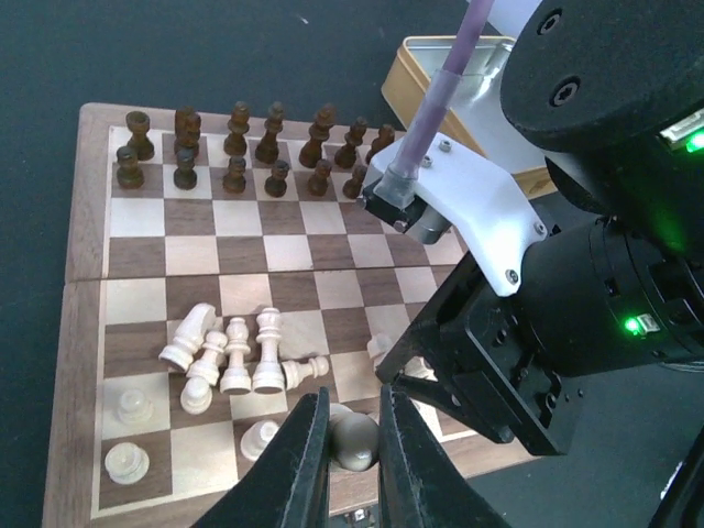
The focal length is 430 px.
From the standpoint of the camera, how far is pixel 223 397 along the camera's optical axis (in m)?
0.233

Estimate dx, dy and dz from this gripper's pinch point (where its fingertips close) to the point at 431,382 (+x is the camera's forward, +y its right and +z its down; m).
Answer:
(0.120, 0.038, 0.025)

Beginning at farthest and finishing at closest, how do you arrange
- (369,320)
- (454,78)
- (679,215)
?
(369,320) > (454,78) > (679,215)

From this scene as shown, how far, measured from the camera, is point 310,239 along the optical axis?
30.2 centimetres

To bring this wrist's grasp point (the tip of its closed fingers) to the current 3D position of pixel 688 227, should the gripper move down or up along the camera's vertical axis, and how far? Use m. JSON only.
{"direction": "up", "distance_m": 0.041}

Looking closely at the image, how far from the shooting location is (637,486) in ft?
1.040

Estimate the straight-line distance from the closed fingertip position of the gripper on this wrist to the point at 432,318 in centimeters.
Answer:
8.2

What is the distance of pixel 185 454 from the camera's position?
0.701 ft

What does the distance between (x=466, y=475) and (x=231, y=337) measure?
0.161 metres

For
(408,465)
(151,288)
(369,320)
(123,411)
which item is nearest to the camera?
(408,465)

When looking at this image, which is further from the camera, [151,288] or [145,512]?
[151,288]

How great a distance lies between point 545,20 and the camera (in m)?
0.102

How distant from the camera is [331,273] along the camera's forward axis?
0.294 metres

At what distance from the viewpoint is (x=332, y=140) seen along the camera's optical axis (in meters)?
0.361

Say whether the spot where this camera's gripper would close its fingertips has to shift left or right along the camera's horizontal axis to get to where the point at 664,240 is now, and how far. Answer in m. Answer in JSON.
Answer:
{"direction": "right", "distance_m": 0.070}

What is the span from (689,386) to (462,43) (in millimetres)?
410

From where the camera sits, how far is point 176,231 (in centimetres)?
27.2

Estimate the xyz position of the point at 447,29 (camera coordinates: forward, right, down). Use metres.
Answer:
(0.584, 0.128, -0.324)

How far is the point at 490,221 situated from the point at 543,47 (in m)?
0.079

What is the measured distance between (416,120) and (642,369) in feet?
1.177

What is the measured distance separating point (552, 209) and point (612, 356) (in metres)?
0.343

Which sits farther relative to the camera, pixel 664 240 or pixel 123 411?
pixel 123 411

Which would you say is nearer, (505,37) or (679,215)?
(679,215)

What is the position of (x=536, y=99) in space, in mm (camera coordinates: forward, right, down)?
(92, 39, -36)

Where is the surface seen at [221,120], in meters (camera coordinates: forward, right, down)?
(0.333, -0.102, -0.114)

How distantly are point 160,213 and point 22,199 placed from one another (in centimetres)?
9.0

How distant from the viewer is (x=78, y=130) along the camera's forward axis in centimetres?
28.9
